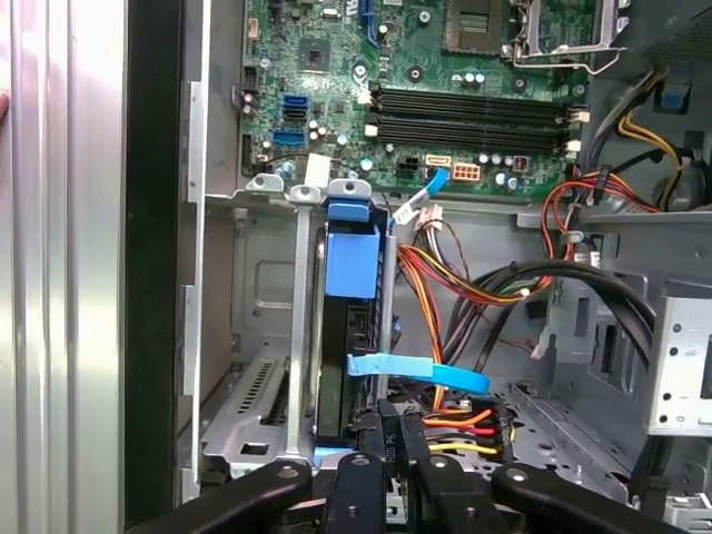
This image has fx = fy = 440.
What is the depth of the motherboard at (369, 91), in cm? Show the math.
Actual span ≈ 24.5 cm
Edges: (240, 86), (586, 102)
Apparent span = sqrt((586 - 240)^2 + (102 - 86)^2) = 346 px
Depth = focal length * actual span / apparent span = 440 * 24.5 / 346 = 31.2 cm
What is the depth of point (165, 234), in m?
0.16
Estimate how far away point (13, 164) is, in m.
0.33
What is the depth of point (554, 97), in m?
0.32
